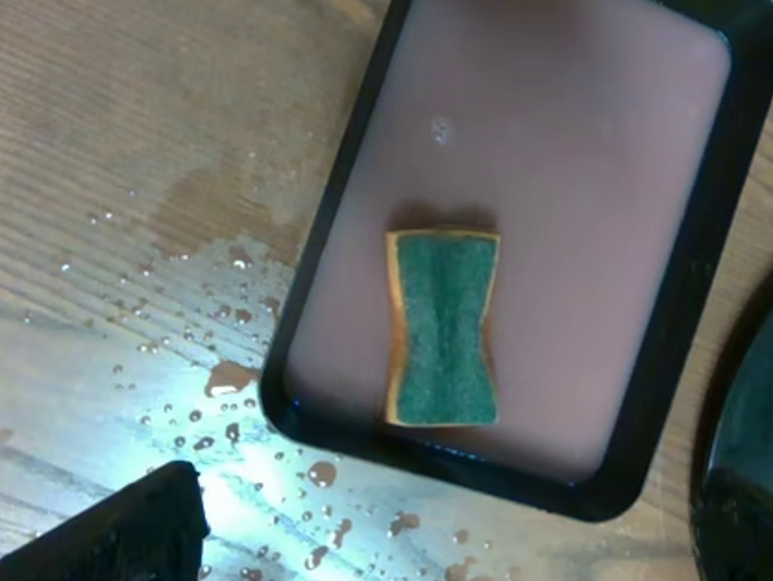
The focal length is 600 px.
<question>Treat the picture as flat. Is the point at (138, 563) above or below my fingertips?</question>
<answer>Below</answer>
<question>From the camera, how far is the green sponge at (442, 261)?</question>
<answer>Roughly 27.9 cm</answer>
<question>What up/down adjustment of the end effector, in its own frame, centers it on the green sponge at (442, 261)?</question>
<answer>Down 4.2 cm</answer>
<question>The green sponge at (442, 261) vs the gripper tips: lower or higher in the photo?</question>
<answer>Higher</answer>
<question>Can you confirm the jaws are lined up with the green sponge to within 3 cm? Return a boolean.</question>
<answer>False</answer>
